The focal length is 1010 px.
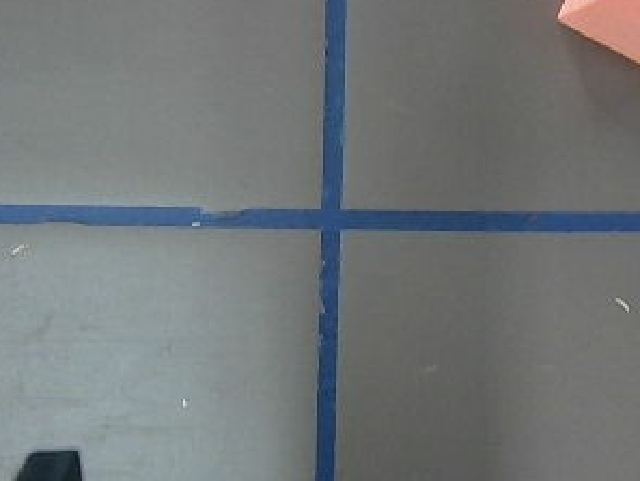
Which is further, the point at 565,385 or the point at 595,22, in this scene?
the point at 565,385

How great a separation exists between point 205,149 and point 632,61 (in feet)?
0.706

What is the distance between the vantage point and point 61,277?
0.497m

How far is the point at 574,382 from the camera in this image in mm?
512

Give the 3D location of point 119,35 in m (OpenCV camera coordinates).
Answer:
(-0.097, -0.100, 0.487)

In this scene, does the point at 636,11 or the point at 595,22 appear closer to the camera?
the point at 636,11

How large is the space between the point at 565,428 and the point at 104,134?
274 millimetres

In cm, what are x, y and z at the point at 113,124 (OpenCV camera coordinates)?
(-10.1, -5.7, 49.1)

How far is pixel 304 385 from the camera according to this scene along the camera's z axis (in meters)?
0.507

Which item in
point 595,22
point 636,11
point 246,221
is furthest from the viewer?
point 246,221

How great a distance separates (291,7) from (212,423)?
0.210 metres

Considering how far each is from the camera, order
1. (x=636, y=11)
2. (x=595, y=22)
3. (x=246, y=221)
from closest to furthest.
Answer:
(x=636, y=11) < (x=595, y=22) < (x=246, y=221)

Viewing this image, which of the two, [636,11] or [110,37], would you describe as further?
[110,37]

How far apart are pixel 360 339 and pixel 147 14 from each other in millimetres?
191

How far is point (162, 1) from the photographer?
0.487 meters

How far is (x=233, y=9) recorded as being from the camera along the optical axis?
488 mm

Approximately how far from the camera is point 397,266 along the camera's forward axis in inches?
19.82

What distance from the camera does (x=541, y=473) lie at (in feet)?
1.693

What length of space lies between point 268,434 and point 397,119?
170 mm

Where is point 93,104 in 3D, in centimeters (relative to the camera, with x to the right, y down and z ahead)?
(-11.0, -6.6, 49.0)

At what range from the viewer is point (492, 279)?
50.6 centimetres

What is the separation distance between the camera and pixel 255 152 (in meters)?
0.495
